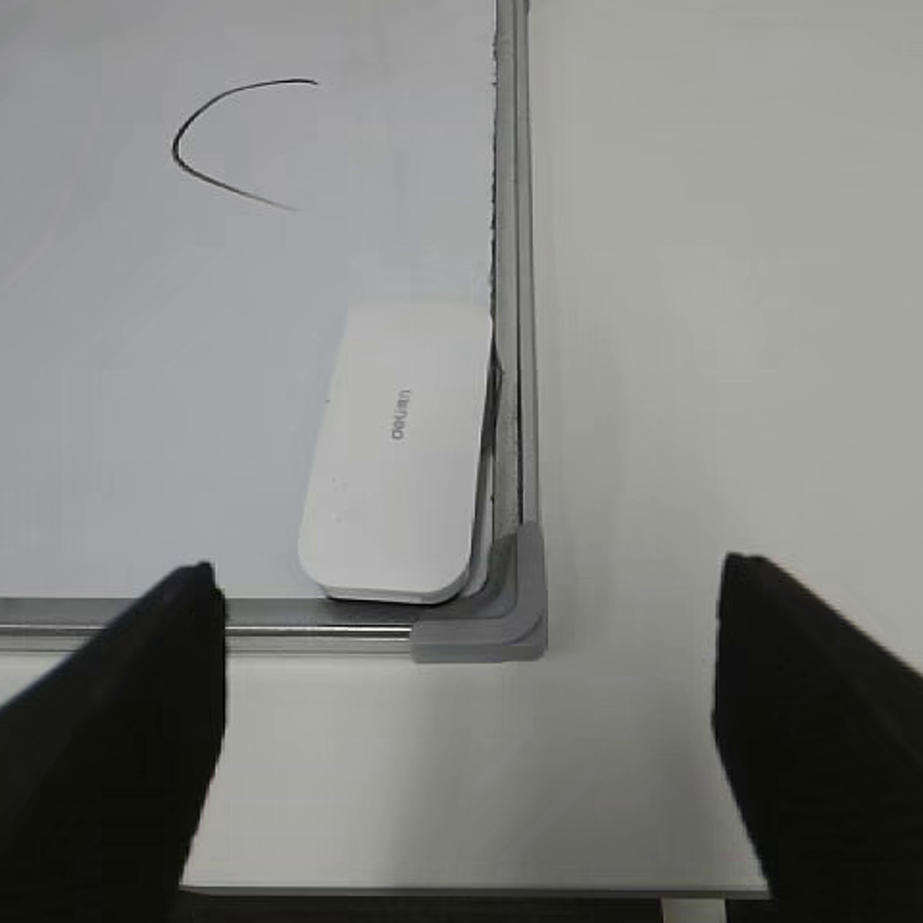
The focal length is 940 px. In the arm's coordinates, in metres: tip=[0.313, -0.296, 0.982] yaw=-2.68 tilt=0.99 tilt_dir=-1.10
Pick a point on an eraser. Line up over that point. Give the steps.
Eraser: at (397, 450)
Spot straight below the gripper: (464, 859)
Error right in the image: about -0.023 m
Error up in the image: about 0.130 m
Image right, in the arm's axes = (cos(yaw), sin(yaw)) = (cos(-2.68), sin(-2.68)) = (-0.895, -0.445)
Image up, in the arm's axes = (-sin(yaw), cos(yaw)) = (0.445, -0.895)
Move = error right * image right + error up * image up = -0.023 * (-0.895, -0.445) + 0.130 * (0.445, -0.895) = (0.078, -0.106) m
Target = tip + move = (0.313, -0.296) + (0.078, -0.106) = (0.391, -0.402) m
Length of the move = sqrt(0.078^2 + (-0.106)^2) = 0.132 m
Lined up before the move (within 0.02 m)? 0.132 >= 0.02, so no
